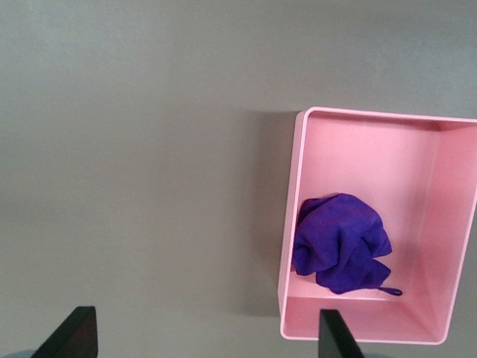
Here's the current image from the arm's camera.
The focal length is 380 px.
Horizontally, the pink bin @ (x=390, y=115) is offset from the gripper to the right.
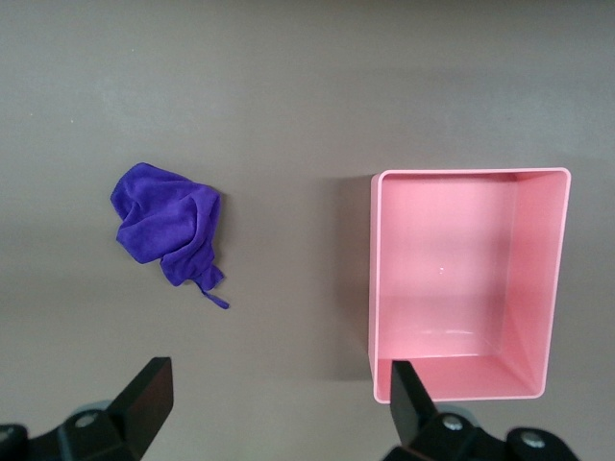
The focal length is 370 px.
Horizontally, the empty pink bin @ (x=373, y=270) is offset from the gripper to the right.
